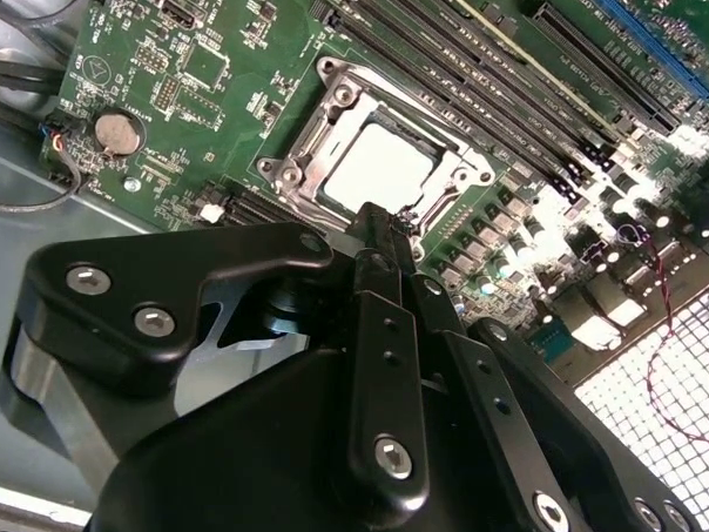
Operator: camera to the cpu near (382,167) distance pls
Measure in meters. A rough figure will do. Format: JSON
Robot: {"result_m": 0.22}
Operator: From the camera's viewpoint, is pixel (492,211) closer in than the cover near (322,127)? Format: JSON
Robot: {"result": false}
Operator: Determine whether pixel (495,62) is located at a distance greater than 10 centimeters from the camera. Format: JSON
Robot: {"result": true}
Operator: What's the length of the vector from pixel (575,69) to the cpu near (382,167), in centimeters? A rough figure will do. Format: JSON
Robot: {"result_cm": 10}
